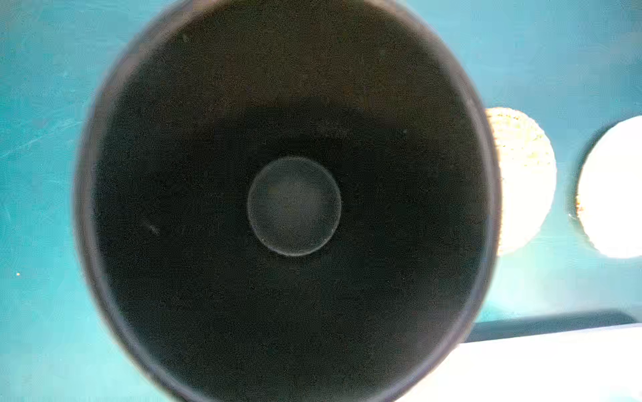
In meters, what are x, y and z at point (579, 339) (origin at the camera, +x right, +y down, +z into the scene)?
(0.238, 0.098, 0.202)

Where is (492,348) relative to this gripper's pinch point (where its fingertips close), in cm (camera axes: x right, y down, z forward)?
(15.4, 5.3, 10.1)

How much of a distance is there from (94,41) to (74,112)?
0.044 meters

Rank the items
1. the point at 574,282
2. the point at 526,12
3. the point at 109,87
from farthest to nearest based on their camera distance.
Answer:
the point at 574,282
the point at 526,12
the point at 109,87

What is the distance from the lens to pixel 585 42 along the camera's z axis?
172 mm

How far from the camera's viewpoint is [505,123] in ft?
0.567

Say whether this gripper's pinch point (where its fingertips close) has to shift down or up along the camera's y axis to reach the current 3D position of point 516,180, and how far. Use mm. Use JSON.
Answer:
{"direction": "up", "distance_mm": 81}

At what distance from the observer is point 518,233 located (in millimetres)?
186

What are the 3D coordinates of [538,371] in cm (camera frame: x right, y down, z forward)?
(20.2, 12.7, 20.3)

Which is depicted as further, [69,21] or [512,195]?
[512,195]

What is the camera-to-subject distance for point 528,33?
16.7 centimetres

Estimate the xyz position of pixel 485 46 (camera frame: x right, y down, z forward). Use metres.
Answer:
(0.124, -0.120, 0.166)

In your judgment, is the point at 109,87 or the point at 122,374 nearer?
the point at 109,87

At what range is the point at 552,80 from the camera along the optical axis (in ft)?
0.569

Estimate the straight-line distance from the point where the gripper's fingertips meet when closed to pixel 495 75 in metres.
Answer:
0.217

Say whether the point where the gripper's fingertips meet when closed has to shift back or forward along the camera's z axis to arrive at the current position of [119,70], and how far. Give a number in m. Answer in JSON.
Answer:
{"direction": "back", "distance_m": 0.048}

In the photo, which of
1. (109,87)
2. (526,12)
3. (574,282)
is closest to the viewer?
(109,87)

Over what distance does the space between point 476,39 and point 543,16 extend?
0.053 metres

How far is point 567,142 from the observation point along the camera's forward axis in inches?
7.13

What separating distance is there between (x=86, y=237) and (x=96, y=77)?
162 mm

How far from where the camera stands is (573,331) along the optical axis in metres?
0.201

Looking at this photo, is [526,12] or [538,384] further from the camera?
[538,384]

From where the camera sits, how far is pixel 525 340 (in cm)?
19.7

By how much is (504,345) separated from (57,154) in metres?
0.368

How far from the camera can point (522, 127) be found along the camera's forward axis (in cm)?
17.5

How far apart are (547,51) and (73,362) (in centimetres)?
41.8

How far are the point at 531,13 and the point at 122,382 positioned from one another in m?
0.401
